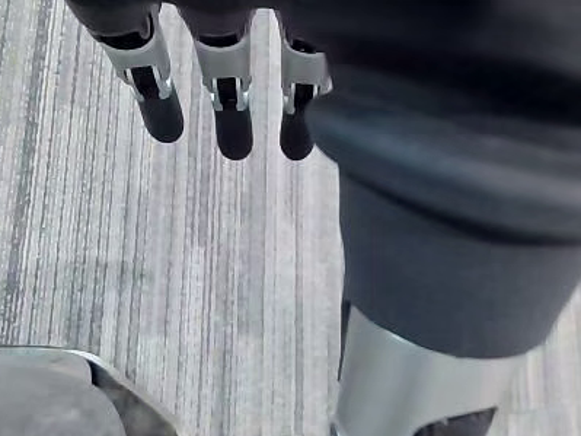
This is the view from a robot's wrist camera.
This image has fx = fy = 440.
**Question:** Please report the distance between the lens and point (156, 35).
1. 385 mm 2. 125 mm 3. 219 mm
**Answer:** 2.

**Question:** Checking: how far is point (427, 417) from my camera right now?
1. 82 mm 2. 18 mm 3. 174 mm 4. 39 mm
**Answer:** 1.

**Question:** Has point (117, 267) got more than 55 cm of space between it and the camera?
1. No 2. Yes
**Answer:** 1.

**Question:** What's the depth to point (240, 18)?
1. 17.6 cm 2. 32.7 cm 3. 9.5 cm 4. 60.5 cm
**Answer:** 3.

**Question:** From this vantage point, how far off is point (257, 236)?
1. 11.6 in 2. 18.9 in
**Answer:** 2.

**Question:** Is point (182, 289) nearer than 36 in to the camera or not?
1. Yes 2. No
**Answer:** 1.

